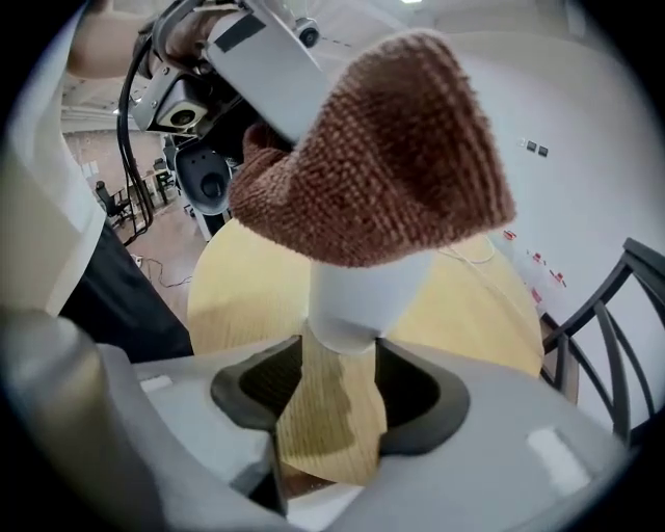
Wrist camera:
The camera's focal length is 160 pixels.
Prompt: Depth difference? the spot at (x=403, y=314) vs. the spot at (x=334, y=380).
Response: approx. 1.7 inches

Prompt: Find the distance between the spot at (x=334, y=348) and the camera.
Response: approx. 4.2 inches

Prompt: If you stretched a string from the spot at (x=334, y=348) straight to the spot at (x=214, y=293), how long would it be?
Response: approx. 4.9 inches

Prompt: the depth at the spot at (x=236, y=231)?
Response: approx. 8.4 inches

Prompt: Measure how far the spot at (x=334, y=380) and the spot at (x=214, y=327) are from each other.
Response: approx. 4.1 inches

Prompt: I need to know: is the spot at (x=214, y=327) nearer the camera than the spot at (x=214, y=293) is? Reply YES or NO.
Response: YES

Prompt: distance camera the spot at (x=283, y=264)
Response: approx. 6.7 inches

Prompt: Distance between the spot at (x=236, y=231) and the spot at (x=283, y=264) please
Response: approx. 4.6 inches

